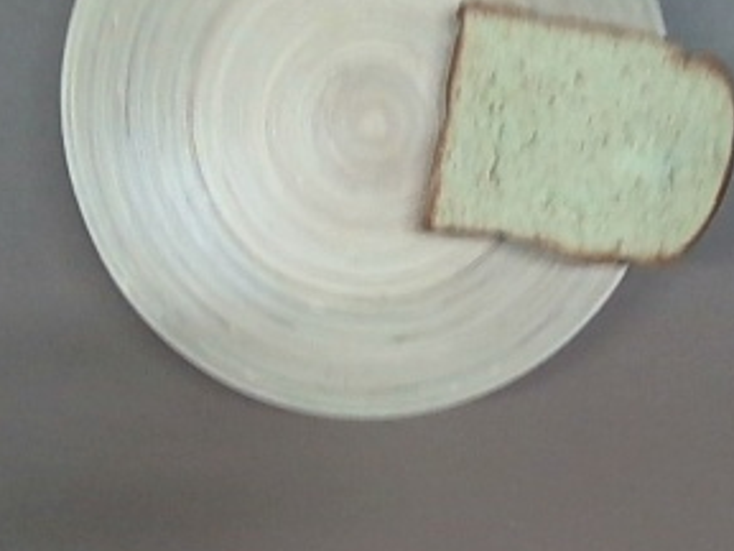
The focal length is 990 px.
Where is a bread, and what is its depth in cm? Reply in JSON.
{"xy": [584, 146], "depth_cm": 48.1}
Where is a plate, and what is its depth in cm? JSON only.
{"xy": [263, 24], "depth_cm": 50.3}
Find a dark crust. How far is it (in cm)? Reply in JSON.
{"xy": [704, 62], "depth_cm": 45.9}
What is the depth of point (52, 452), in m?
0.568
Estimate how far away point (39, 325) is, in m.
0.552
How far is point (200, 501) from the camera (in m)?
0.575
